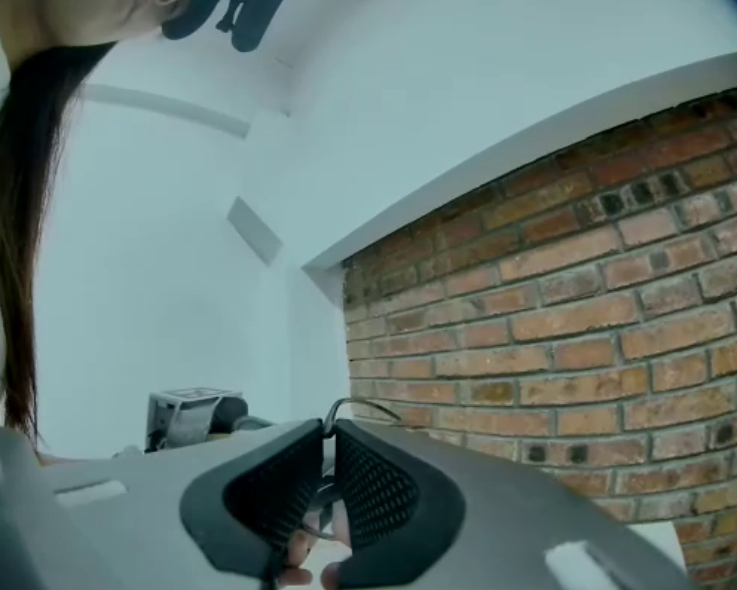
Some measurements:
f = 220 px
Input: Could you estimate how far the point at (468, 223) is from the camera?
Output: 50 cm
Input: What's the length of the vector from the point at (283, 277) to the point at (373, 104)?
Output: 58 cm
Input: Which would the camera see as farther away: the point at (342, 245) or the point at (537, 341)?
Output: the point at (342, 245)
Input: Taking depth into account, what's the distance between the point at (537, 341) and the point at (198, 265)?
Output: 87 cm
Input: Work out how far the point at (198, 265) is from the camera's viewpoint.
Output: 57 cm
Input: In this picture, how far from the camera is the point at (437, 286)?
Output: 53 cm
